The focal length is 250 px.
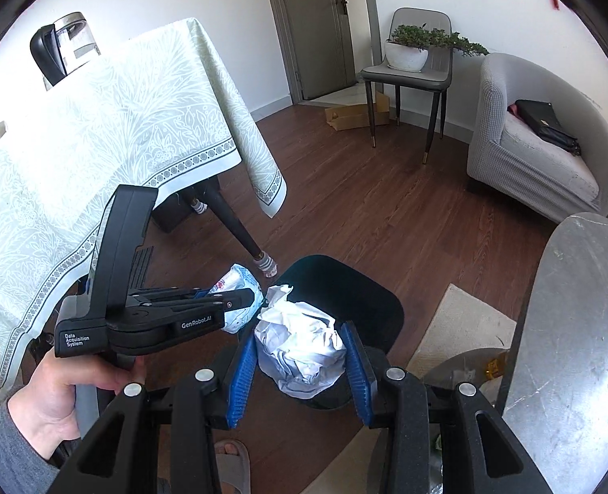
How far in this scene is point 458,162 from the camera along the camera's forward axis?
106.5 centimetres

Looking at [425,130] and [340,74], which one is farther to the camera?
[340,74]

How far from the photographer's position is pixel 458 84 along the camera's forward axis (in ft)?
3.16

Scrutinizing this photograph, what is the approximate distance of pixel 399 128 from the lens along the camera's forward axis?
1366mm

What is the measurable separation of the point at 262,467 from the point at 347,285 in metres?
0.48

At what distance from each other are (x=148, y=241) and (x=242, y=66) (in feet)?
4.65

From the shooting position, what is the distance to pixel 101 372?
97 millimetres

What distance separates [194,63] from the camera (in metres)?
0.27

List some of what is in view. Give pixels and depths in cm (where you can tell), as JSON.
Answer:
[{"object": "black bag", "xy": [542, 123]}, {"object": "potted plant", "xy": [410, 50]}, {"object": "grey chair", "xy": [410, 77], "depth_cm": 82.9}, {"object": "crumpled white paper ball", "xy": [300, 349], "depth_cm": 9.7}, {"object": "grey armchair", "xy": [535, 151]}, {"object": "bin", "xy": [340, 273], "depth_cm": 44.8}]

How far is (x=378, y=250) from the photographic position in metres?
0.78

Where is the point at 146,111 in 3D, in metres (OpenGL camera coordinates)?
(-0.229, 0.205, -0.272)

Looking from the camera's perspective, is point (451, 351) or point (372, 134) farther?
point (372, 134)

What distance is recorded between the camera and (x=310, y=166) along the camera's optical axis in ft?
3.84

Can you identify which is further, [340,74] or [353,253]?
[340,74]

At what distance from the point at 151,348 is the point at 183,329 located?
0.080 ft

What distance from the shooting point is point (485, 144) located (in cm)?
66.3

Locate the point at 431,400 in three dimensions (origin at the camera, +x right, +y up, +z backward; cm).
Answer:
(4.1, -4.9, -6.1)

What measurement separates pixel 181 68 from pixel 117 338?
0.37 metres
